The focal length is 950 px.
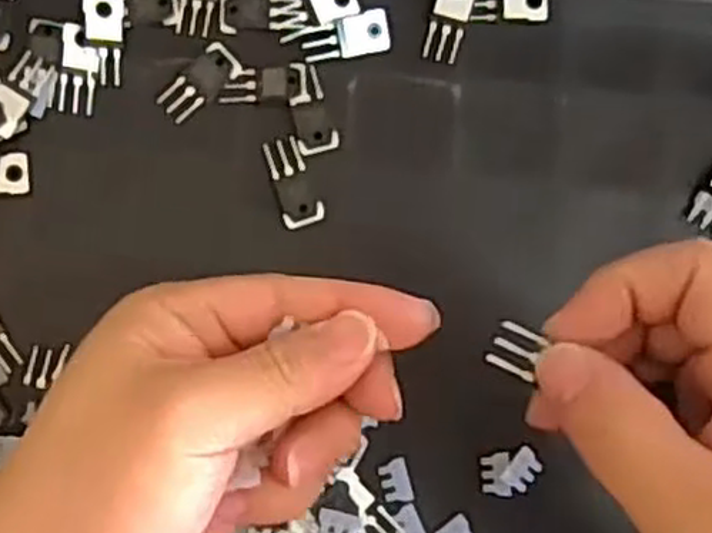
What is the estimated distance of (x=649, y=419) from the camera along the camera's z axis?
24.9cm

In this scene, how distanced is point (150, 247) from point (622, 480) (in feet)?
0.647

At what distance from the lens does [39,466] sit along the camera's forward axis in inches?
9.46

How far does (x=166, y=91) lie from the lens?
1.212 ft

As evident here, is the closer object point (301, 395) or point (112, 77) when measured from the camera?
point (301, 395)

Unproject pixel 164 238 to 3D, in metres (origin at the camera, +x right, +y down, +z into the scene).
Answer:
(-0.074, -0.011, 0.365)

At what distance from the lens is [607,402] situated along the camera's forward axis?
9.94 inches

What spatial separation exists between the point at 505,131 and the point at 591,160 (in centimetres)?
3.4

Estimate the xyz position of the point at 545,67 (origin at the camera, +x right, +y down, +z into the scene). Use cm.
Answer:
(7.6, -8.0, 39.2)

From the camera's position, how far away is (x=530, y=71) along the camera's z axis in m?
0.391

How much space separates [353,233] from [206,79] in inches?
3.30

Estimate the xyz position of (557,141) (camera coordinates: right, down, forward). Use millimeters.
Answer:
(78, -49, 382)

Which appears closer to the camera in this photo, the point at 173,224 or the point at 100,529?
the point at 100,529

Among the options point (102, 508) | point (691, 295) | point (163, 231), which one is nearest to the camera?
point (102, 508)

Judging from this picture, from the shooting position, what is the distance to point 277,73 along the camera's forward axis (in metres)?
0.374

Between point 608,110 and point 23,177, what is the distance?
0.230m

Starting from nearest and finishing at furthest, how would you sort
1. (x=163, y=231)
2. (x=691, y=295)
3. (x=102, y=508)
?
(x=102, y=508) < (x=691, y=295) < (x=163, y=231)

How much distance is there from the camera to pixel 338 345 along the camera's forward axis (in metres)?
0.261

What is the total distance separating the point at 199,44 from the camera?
0.372 metres

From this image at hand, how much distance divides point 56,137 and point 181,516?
0.595 ft

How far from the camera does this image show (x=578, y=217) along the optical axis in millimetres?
373

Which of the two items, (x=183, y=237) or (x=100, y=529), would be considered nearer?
(x=100, y=529)

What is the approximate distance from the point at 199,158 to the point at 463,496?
16.5 cm
